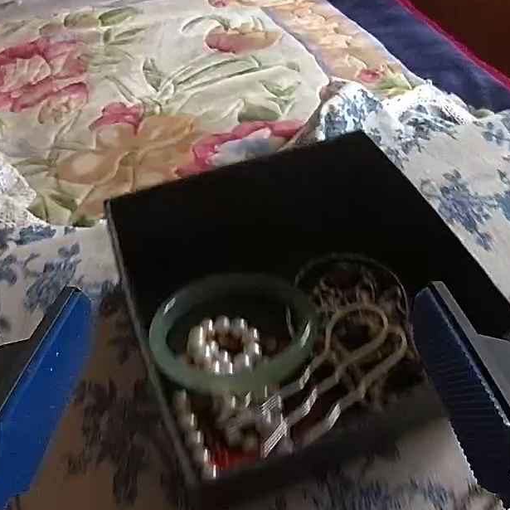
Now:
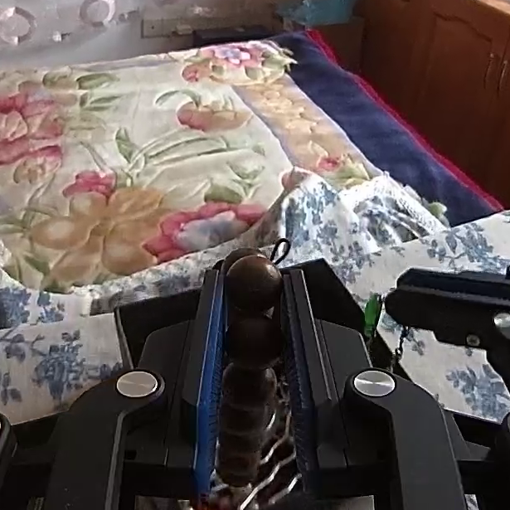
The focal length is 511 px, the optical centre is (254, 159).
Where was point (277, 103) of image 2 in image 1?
[309, 20]
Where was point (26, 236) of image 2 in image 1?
[52, 174]
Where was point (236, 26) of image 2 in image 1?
out of view
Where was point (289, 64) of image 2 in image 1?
out of view
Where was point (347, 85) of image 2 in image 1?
out of view
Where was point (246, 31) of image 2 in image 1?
out of view
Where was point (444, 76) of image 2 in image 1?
out of view
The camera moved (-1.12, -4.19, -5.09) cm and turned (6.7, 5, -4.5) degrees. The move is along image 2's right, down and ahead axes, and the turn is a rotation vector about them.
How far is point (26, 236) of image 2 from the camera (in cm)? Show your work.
In image 1: (52, 174)
Lens distortion: too large to triangulate
Depth ≈ 74.2 cm
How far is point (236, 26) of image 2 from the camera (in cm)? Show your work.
In image 1: out of view, so can't triangulate
Depth ≈ 218.3 cm
